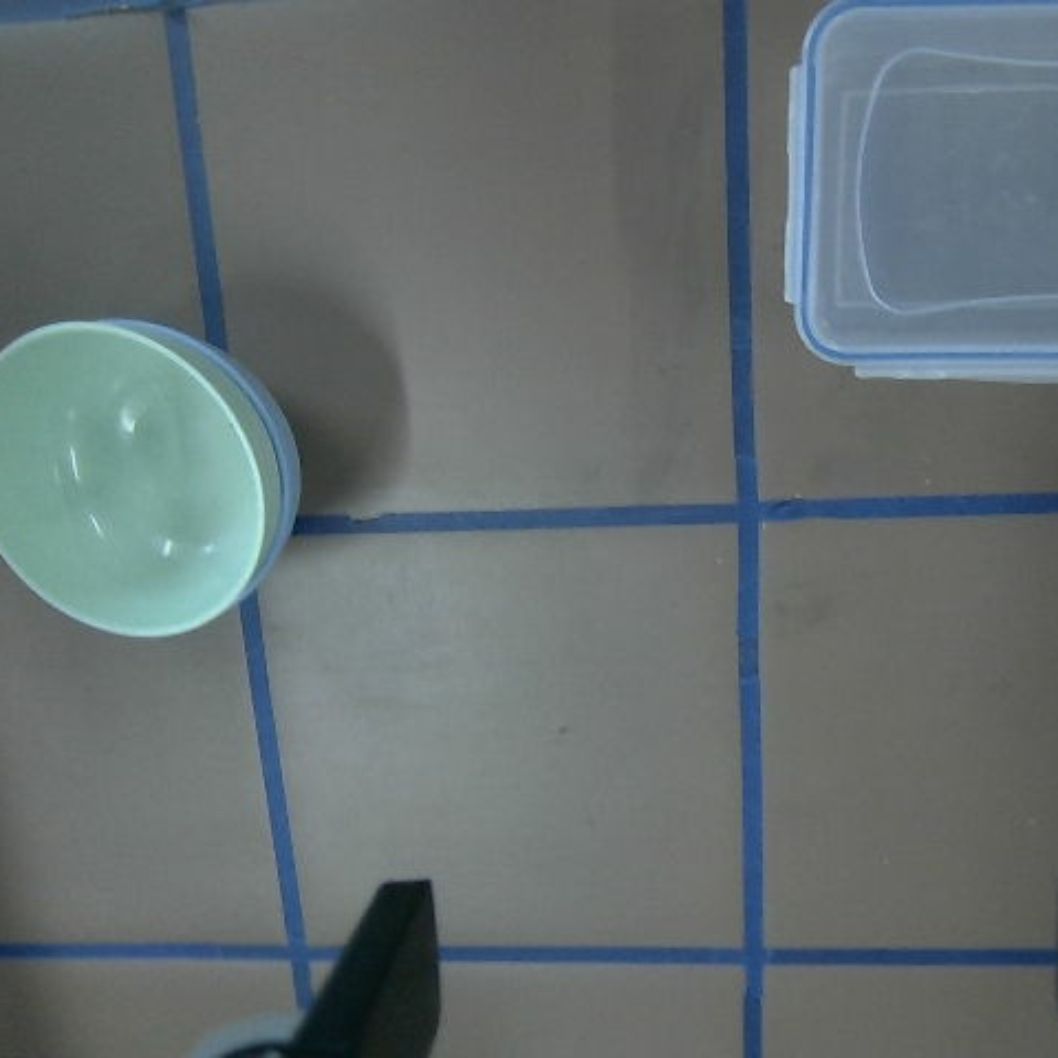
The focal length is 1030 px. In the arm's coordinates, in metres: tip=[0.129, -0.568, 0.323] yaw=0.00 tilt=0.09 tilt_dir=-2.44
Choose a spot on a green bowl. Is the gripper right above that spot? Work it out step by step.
Green bowl: at (120, 457)
Spot straight below the gripper: (742, 533)
Gap right in the picture ≈ -0.289 m
Gap up in the picture ≈ 0.043 m
Picture right, in the arm's axes = (cos(yaw), sin(yaw)) = (cos(0.00), sin(0.00)) = (1.000, 0.000)
Picture up, in the arm's axes = (-sin(yaw), cos(yaw)) = (0.000, 1.000)
Move = gap right × picture right + gap up × picture up = -0.289 × (1.000, 0.000) + 0.043 × (0.000, 1.000) = (-0.289, 0.043) m
Target = tip + move = (0.129, -0.568) + (-0.289, 0.043) = (-0.160, -0.525) m
Length of the move = √((-0.289)² + 0.043²) = 0.292 m
Lined up (within 0.02 m)? 0.292 ≥ 0.02, so no
